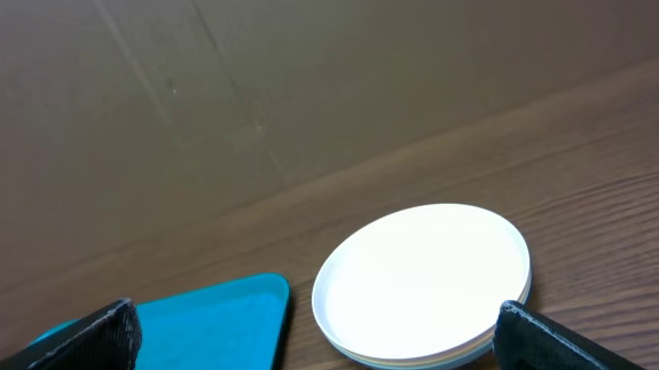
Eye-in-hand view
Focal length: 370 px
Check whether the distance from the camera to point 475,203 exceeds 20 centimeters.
Yep.
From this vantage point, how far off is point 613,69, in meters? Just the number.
0.549
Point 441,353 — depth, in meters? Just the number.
0.248
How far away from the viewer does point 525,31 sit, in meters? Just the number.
0.534
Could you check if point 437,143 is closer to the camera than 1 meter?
Yep.
